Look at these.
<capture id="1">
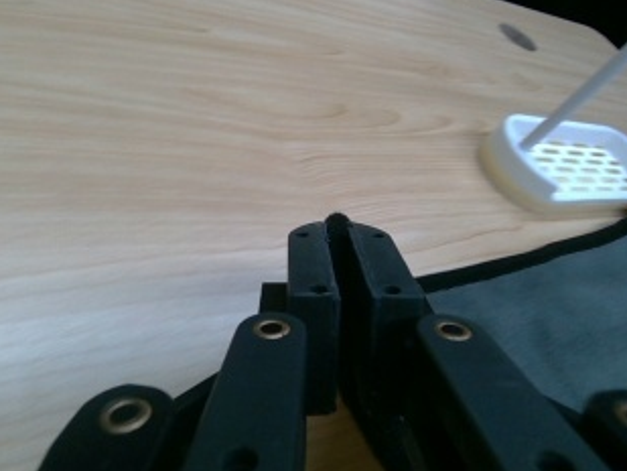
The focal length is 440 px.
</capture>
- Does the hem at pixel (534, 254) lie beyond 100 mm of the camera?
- Yes
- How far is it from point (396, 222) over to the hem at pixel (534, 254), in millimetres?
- The distance is about 91 mm.
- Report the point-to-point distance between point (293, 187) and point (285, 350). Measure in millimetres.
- Approximately 154 mm.
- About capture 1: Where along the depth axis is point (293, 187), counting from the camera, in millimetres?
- It's roughly 215 mm from the lens.
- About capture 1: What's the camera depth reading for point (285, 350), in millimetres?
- Roughly 66 mm.
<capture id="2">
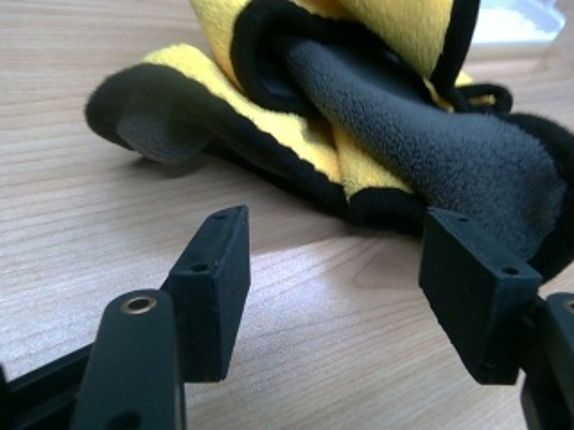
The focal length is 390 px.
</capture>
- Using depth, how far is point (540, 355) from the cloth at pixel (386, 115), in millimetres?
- Straight line: 97 mm.
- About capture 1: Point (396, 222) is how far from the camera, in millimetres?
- 231 mm, roughly.
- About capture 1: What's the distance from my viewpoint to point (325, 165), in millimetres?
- Depth: 234 mm.
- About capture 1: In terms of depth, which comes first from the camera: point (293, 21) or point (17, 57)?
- Point (17, 57) is the nearer one.
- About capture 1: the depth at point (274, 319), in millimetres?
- Its depth is about 73 mm.
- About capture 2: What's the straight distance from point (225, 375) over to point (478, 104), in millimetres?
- approx 166 mm
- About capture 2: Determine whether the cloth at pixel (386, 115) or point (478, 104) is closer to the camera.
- The cloth at pixel (386, 115) is closest.
